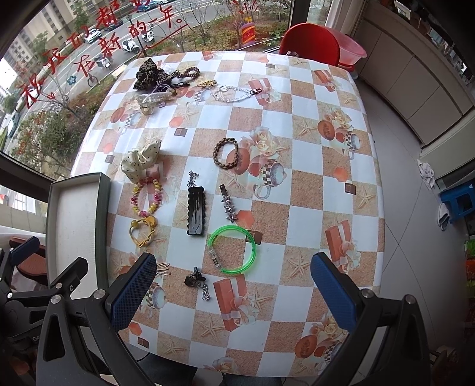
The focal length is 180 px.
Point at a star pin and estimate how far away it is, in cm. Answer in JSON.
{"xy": [227, 202], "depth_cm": 30.2}
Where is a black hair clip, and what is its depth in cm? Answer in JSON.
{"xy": [195, 210], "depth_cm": 30.0}
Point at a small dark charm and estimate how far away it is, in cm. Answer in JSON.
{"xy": [197, 281], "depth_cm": 27.1}
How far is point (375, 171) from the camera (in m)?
0.295
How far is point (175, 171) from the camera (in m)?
0.324
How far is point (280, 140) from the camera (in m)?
0.328
